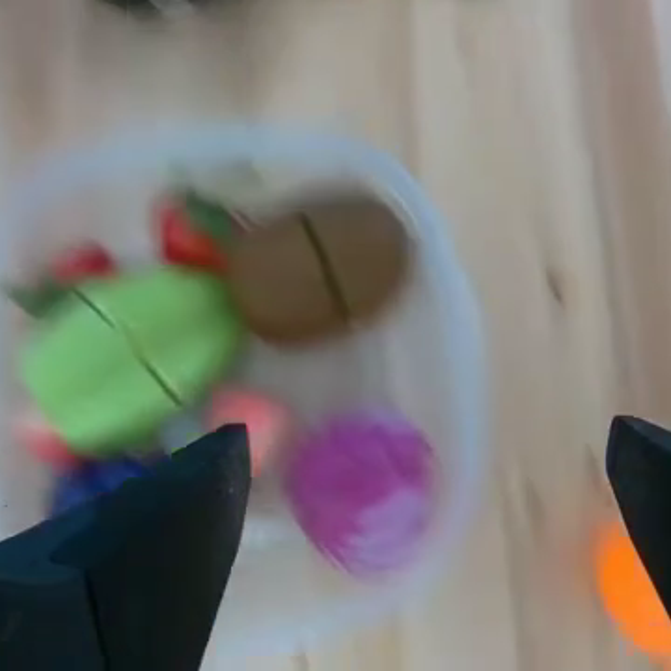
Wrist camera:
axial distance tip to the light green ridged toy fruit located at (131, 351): 8cm
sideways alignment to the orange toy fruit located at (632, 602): right by 8cm
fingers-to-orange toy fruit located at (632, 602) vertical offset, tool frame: down by 9cm
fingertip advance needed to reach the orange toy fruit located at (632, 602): 6cm
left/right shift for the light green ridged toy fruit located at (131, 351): left by 9cm
